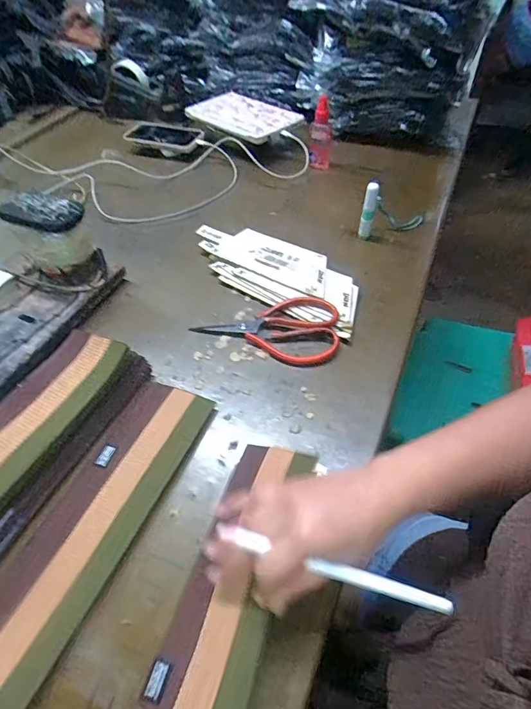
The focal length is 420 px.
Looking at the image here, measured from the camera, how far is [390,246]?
0.644 metres

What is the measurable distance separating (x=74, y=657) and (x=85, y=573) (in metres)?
0.058

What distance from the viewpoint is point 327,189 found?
2.910 feet

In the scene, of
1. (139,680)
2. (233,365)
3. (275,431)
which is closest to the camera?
(139,680)

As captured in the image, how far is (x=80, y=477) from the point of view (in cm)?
39.4

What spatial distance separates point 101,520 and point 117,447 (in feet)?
0.222

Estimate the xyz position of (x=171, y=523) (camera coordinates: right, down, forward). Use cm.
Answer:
(-8.4, 15.1, 37.4)

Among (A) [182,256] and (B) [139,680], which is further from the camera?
(A) [182,256]

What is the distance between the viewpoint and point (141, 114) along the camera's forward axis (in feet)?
3.212

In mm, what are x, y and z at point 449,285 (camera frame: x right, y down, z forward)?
(773, -290, 1757)

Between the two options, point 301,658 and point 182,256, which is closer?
point 301,658

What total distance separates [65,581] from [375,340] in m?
0.397

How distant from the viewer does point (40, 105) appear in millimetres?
1071

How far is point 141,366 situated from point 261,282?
0.205 meters

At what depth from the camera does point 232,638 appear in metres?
0.311

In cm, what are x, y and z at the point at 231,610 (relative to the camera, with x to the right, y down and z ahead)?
(-2.6, 19.4, 31.8)

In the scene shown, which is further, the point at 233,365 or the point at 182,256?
the point at 182,256

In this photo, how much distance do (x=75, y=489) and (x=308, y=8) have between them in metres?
0.863

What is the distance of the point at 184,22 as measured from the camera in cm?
91.2

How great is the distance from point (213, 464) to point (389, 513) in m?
0.177

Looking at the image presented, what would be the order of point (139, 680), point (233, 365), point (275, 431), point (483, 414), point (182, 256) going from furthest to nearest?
point (182, 256) > point (233, 365) > point (275, 431) > point (483, 414) > point (139, 680)

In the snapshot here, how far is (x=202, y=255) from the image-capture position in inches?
24.40

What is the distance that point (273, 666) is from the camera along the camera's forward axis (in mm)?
304
